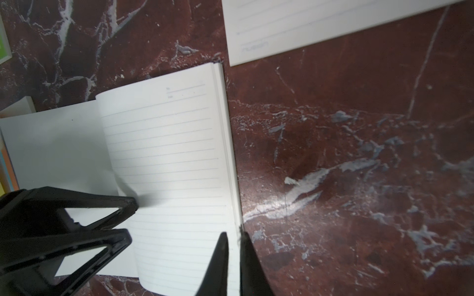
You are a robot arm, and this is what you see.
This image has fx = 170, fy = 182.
Prompt: Tell the distance of the fingers tips to the notebook located at (153, 130). In centimetres, please. A rough figure will do.
Response: 12 centimeters in a straight line.

